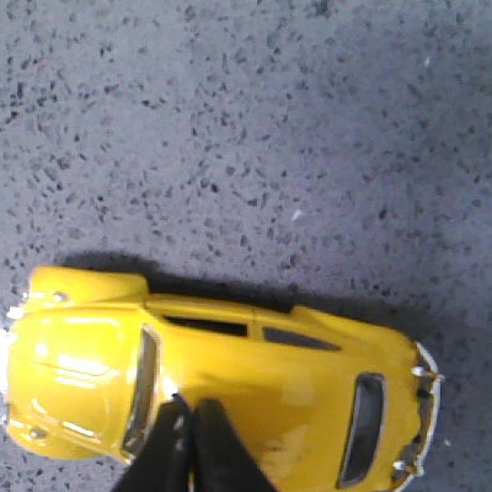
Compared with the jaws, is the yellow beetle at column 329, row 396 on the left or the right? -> The answer is right.
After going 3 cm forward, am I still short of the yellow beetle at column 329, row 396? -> Nope.
